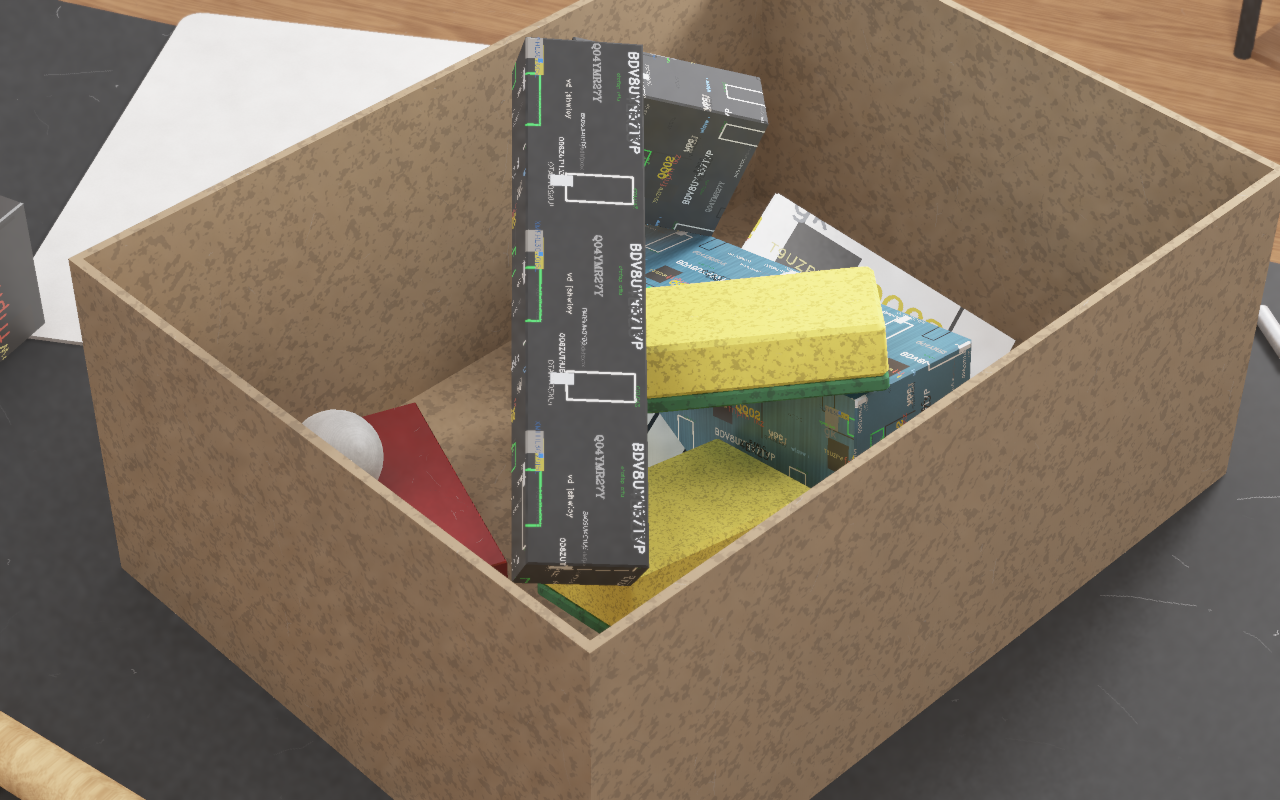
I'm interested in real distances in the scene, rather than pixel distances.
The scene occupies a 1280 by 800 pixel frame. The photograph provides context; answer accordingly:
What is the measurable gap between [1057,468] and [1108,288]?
3.27 inches

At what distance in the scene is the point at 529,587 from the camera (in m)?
1.12

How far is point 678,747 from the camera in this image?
934mm

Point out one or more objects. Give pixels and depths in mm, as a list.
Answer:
- sponge [765, 340]: 994 mm

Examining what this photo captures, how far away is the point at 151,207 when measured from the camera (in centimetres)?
133.1

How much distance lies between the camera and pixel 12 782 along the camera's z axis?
3.332 ft

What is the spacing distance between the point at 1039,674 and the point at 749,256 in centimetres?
21.8

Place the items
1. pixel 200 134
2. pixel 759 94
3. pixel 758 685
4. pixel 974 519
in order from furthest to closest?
pixel 200 134, pixel 759 94, pixel 974 519, pixel 758 685

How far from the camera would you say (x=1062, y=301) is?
120.4 centimetres

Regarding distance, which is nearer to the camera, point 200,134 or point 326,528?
point 326,528

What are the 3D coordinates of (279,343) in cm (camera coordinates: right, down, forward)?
(-15.8, -2.5, 112.9)

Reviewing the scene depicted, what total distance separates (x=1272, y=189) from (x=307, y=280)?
1.351 feet

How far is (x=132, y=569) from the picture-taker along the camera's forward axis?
112.3cm

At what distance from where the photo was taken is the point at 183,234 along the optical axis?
105.5 centimetres

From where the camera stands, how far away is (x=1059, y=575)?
1.10m

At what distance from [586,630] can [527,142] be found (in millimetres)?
234

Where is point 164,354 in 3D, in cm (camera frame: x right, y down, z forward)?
(-18.4, -1.8, 99.7)

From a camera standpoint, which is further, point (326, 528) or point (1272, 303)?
point (1272, 303)
